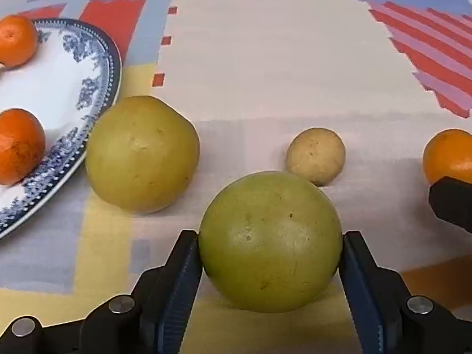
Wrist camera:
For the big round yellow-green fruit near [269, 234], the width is 1.8 inches.
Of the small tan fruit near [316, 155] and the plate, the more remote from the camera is the plate.
